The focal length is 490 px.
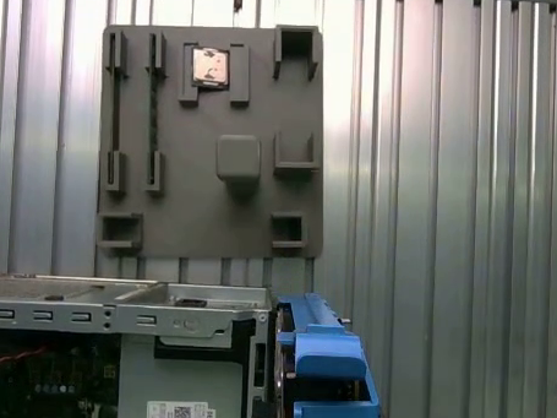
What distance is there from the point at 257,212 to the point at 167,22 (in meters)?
0.203

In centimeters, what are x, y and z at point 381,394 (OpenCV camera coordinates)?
(10.0, 18.0, 45.7)

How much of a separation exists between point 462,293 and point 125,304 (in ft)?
1.076

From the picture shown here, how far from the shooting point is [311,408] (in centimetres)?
11.7

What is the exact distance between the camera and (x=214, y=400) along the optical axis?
29.6 centimetres

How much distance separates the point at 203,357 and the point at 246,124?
0.240m

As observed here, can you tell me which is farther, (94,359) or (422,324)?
(422,324)

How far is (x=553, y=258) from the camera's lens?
0.476m

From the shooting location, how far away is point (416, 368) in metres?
0.461

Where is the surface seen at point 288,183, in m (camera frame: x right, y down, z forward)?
(0.009, -0.024, 0.461)

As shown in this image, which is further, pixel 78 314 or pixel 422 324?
pixel 422 324

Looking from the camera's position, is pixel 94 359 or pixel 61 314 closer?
pixel 61 314

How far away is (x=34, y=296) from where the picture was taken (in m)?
0.308

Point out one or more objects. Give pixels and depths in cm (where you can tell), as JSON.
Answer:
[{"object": "grey fixture plate", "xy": [211, 139]}, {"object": "ribbed table", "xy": [449, 180], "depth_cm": 47.8}]

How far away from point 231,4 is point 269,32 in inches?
1.92

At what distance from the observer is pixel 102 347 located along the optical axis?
43.1 centimetres

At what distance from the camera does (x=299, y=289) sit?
460 millimetres

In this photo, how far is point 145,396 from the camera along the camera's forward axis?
295 mm
